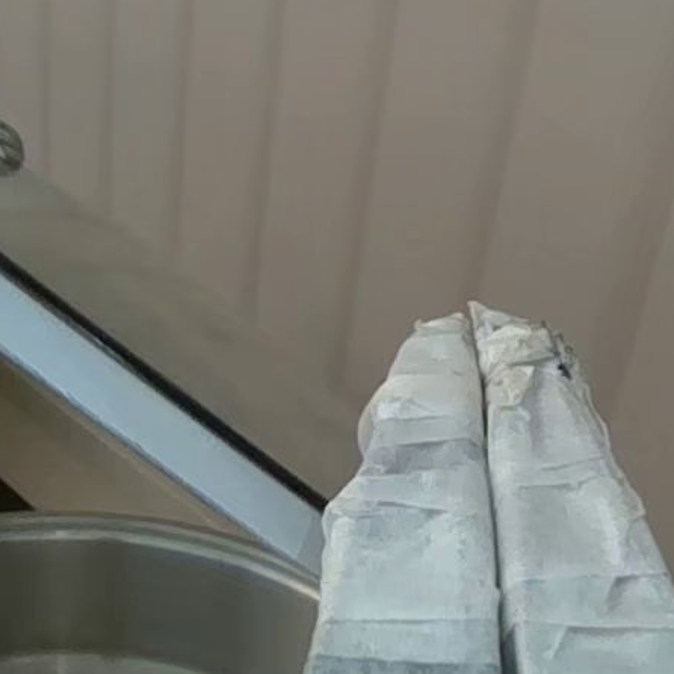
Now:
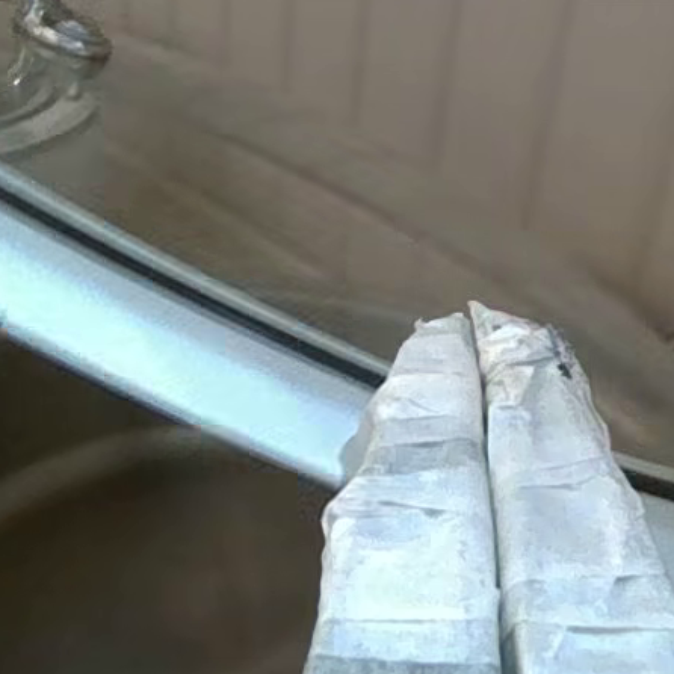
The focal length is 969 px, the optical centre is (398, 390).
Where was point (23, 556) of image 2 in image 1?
out of view
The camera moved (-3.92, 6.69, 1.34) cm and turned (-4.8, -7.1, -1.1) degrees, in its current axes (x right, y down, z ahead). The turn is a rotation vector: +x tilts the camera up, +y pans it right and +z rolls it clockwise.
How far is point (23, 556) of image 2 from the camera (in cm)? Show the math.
Same point in image 1: out of view, so can't triangulate
Estimated depth: about 38.2 cm
